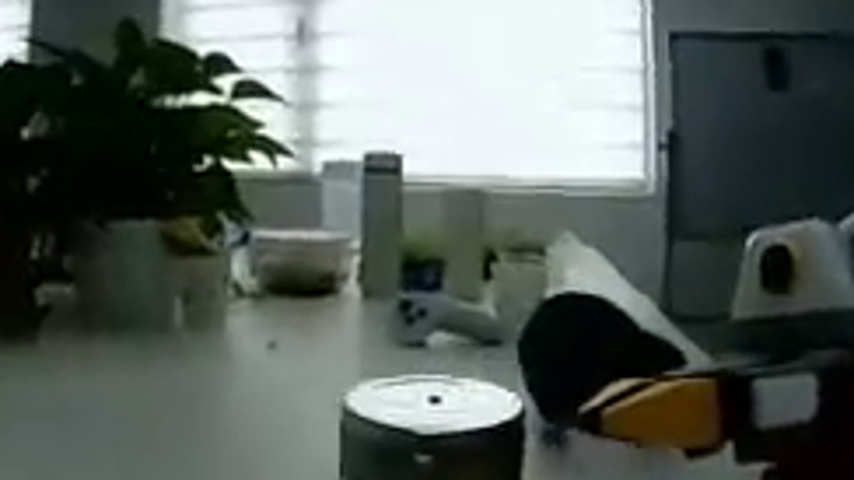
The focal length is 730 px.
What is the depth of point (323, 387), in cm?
64.3
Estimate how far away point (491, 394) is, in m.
0.216
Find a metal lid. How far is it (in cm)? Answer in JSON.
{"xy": [446, 436], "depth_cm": 18.7}
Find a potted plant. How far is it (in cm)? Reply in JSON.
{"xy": [134, 138], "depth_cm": 85.1}
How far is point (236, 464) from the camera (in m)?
0.453
